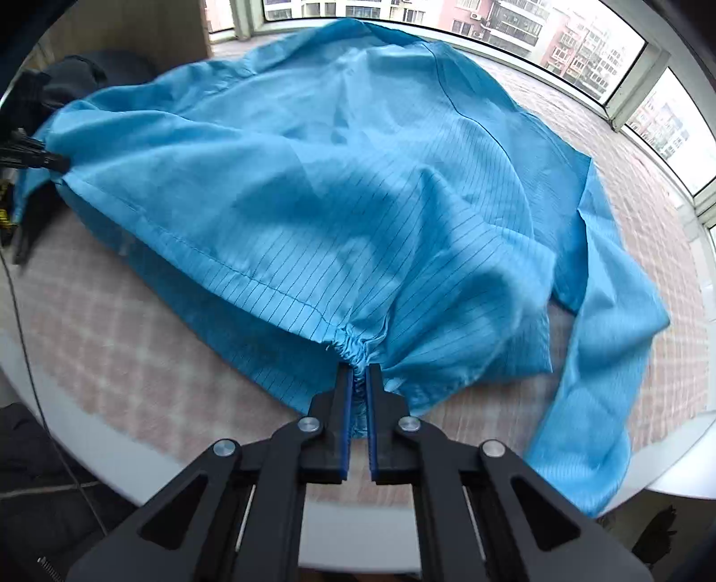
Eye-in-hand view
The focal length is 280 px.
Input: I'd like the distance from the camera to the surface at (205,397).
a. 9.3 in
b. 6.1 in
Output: b
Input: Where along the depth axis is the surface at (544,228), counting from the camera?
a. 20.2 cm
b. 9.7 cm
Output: a
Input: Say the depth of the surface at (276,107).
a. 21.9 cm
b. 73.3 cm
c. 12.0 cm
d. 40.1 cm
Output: a
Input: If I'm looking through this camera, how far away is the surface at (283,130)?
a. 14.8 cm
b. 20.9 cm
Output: b
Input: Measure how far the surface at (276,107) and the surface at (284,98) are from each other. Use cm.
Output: 1.8 cm.
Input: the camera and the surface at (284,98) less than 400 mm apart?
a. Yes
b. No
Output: a
